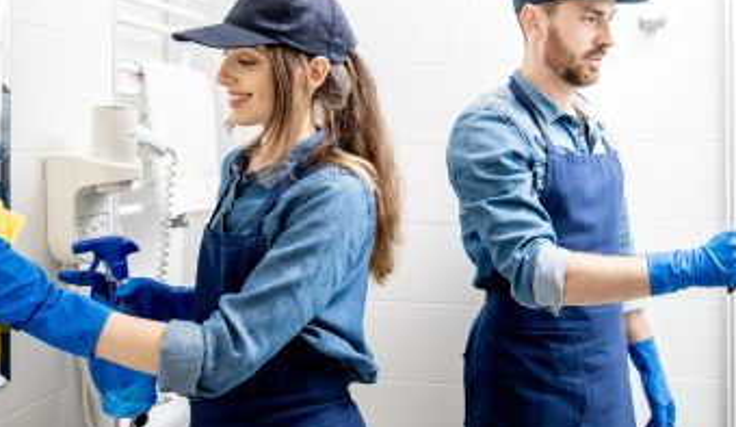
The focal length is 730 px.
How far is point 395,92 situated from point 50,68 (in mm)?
909

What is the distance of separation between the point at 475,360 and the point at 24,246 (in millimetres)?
874

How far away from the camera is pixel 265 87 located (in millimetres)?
1209

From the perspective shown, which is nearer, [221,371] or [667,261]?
[221,371]

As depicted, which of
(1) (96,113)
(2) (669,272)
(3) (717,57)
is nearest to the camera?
(2) (669,272)

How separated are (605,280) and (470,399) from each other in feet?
1.48

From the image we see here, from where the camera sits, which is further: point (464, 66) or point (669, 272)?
point (464, 66)

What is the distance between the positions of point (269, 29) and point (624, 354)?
0.95 m

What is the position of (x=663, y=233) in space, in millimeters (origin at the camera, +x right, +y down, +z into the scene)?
(774, 51, 1834)

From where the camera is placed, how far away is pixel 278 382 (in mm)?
1160

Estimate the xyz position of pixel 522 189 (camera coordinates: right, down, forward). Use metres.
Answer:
(0.29, -0.04, 1.32)

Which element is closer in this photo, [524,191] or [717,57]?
[524,191]

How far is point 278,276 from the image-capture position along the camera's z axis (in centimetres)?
106

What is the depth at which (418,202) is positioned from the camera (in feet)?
6.65

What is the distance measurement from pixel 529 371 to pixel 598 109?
80 cm

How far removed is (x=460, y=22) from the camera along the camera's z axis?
6.40 feet

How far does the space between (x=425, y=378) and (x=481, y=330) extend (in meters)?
0.59

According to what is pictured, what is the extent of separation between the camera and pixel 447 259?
201cm

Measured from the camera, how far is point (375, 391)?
2.10 m

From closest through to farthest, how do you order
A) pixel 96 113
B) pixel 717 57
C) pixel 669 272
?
pixel 669 272
pixel 96 113
pixel 717 57

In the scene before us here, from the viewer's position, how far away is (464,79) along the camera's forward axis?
1.96m

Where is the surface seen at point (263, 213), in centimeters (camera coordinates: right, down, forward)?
(-16, 0, 116)

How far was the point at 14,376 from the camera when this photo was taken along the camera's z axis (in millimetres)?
1386
